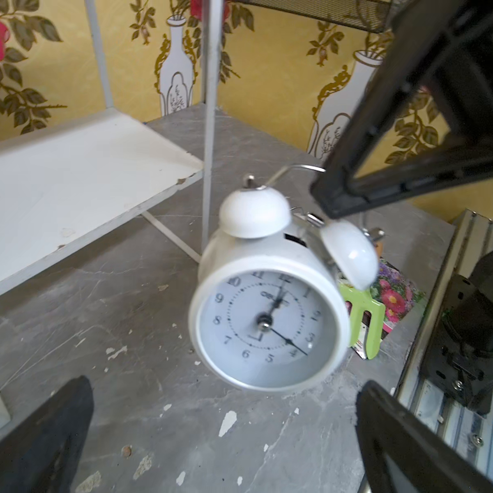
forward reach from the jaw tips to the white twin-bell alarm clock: 4.3 centimeters
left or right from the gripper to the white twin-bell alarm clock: right
